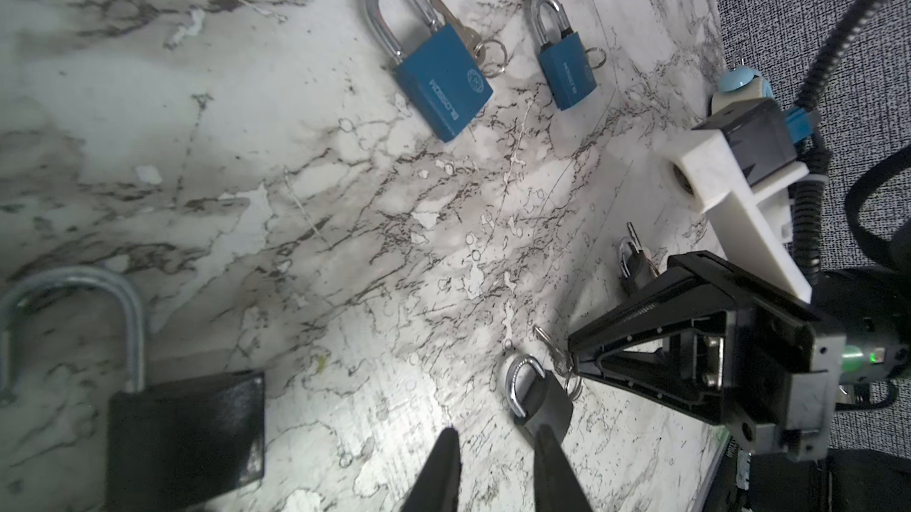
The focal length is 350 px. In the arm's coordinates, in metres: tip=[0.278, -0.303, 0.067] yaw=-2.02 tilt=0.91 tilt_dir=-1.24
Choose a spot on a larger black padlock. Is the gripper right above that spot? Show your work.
Larger black padlock: pixel (182, 439)
Where the gripper would land: (387, 398)
Error right in the image ≈ -0.061 m
Error up in the image ≈ 0.004 m
Image right, in the arm's axes = (cos(yaw), sin(yaw)) = (cos(-2.02), sin(-2.02)) = (-0.434, -0.901)
Image up, in the arm's axes = (-sin(yaw), cos(yaw)) = (0.901, -0.434)
Move = error right · image right + error up · image up = -0.061 · (-0.434, -0.901) + 0.004 · (0.901, -0.434) = (0.030, 0.053) m
New position = tip + move = (0.278, -0.303) + (0.030, 0.053) = (0.308, -0.250) m
Distance to move = √(0.030² + 0.053²) = 0.061 m
Lined up (within 0.02 m)? 0.061 ≥ 0.02, so no
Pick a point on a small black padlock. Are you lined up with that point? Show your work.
Small black padlock: pixel (543, 404)
Where the gripper would land: (387, 398)
Error right in the image ≈ 0.078 m
Error up in the image ≈ -0.015 m
Image right, in the arm's axes = (cos(yaw), sin(yaw)) = (cos(-2.02), sin(-2.02)) = (-0.434, -0.901)
Image up, in the arm's axes = (-sin(yaw), cos(yaw)) = (0.901, -0.434)
Move = error right · image right + error up · image up = 0.078 · (-0.434, -0.901) + (-0.015) · (0.901, -0.434) = (-0.047, -0.064) m
New position = tip + move = (0.278, -0.303) + (-0.047, -0.064) = (0.231, -0.367) m
Distance to move = √((-0.047)² + (-0.064)²) = 0.079 m
Lined up (within 0.02 m)? 0.079 ≥ 0.02, so no
